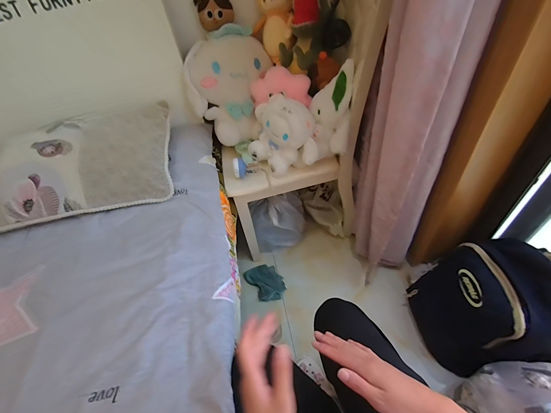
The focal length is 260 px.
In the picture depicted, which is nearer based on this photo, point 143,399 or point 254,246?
point 143,399

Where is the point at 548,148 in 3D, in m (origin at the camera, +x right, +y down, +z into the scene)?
(0.605, -0.129, 0.579)

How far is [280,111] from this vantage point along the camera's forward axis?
0.725 meters

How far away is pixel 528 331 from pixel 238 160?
805mm

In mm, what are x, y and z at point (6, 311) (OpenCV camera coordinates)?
(-565, 221, 549)

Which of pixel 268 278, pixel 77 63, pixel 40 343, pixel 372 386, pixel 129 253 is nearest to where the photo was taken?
pixel 372 386

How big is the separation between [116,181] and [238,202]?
0.345 meters

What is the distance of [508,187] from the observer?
67.2 centimetres

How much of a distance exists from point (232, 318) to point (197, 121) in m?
0.675

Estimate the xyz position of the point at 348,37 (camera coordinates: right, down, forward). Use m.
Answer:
(0.197, -0.460, 0.710)

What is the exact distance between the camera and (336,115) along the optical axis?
726 mm

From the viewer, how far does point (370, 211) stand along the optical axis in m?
0.816

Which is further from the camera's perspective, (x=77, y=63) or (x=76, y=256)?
(x=77, y=63)

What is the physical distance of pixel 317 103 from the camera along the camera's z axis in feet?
2.452

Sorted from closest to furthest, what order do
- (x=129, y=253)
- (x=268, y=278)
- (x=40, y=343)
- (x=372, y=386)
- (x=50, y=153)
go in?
(x=372, y=386) → (x=40, y=343) → (x=129, y=253) → (x=50, y=153) → (x=268, y=278)

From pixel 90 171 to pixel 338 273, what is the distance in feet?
2.798

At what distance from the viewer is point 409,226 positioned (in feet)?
2.611

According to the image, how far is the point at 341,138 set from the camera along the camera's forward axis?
76.5cm

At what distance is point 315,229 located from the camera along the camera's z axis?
1163 millimetres

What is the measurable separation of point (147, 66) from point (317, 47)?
0.523 metres

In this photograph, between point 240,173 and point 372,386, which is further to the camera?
point 240,173

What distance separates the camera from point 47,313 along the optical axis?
0.530 m

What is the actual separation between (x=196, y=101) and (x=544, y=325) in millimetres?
1017
